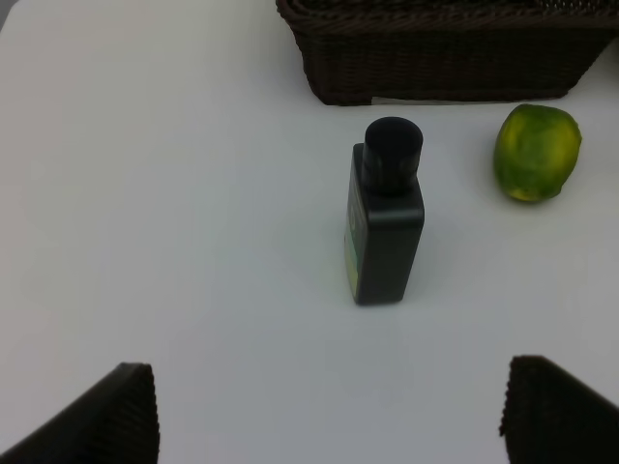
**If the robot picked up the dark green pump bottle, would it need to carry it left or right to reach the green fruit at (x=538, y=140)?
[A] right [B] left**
A

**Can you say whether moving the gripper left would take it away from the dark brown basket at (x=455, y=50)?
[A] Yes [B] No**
A

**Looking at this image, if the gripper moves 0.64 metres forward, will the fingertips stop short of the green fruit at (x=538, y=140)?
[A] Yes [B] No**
B

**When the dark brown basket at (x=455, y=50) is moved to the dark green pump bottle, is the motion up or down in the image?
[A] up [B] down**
B

